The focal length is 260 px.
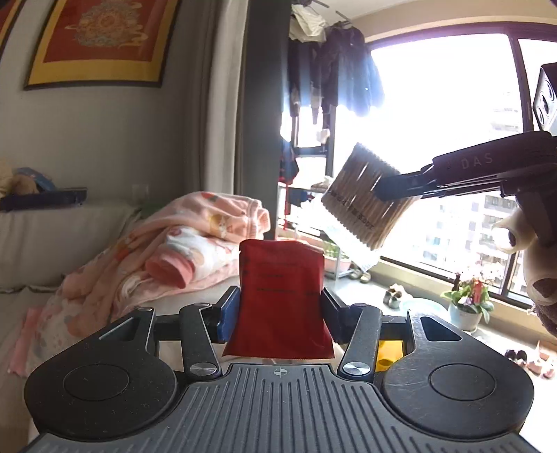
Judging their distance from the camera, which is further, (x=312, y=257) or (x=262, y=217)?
(x=262, y=217)

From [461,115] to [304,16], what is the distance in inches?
55.79

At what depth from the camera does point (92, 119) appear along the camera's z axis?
825 mm

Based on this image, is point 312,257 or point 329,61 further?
point 329,61

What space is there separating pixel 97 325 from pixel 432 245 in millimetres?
2287

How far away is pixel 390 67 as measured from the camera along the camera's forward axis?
6.188ft

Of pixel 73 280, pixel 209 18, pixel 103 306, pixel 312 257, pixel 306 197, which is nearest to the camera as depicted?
pixel 312 257

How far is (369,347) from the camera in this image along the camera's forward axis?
0.234 feet

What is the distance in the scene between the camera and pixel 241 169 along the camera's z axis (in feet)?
2.746

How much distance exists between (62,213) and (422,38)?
8.889 ft

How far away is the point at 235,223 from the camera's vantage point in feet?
1.588

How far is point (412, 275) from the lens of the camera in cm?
192.9

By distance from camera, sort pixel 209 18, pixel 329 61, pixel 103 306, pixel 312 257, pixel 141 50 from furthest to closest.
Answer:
pixel 329 61, pixel 141 50, pixel 209 18, pixel 103 306, pixel 312 257

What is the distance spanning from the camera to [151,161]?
1.034 meters

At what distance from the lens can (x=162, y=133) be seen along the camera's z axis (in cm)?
102.5

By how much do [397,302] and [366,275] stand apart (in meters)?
0.555

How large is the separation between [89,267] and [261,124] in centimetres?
73.6

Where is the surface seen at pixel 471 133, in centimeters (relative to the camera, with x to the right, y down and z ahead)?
(151.7, -77.0, 154.6)

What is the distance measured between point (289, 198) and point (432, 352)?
8.732ft

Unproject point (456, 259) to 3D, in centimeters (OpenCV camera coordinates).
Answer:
(117.4, 18.8, 144.5)

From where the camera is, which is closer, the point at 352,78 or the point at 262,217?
the point at 262,217

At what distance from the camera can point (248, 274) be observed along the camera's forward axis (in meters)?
0.137

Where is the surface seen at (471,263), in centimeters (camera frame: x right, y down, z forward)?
(125.3, 21.6, 136.0)
